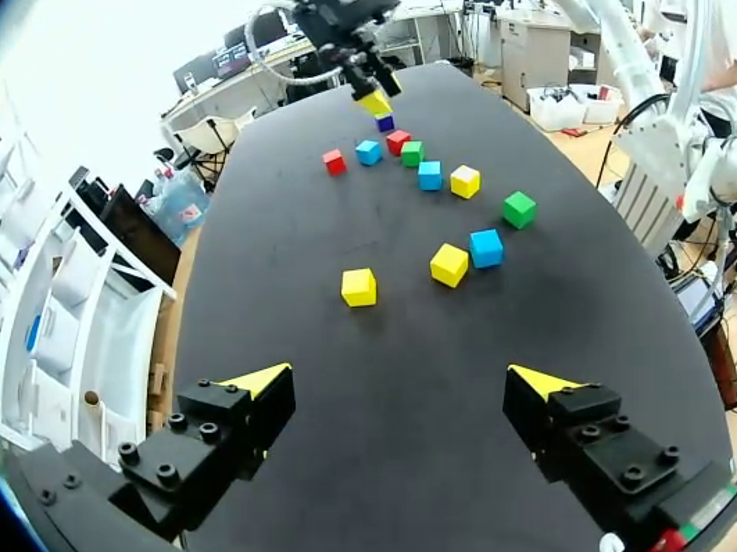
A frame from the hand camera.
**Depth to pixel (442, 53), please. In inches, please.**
About 91.6 inches

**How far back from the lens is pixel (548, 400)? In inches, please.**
About 2.9 inches

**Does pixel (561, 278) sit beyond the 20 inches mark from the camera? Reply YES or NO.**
NO

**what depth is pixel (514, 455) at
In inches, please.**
About 7.9 inches

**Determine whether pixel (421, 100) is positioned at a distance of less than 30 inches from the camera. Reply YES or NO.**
YES

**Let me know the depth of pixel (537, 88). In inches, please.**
About 59.3 inches

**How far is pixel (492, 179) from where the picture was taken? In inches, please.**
About 15.3 inches

